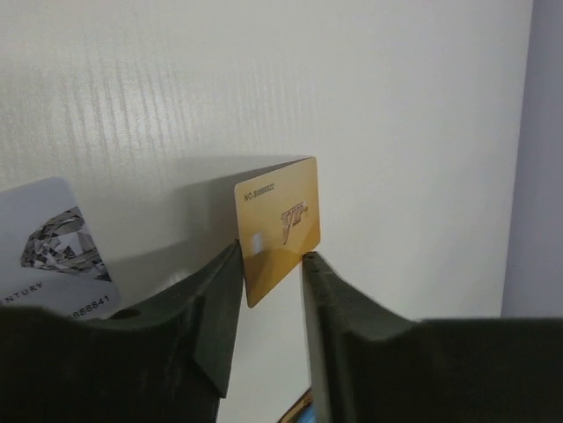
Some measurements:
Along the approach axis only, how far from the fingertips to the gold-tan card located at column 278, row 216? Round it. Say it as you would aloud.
two centimetres

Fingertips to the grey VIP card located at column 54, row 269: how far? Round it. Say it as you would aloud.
eight centimetres

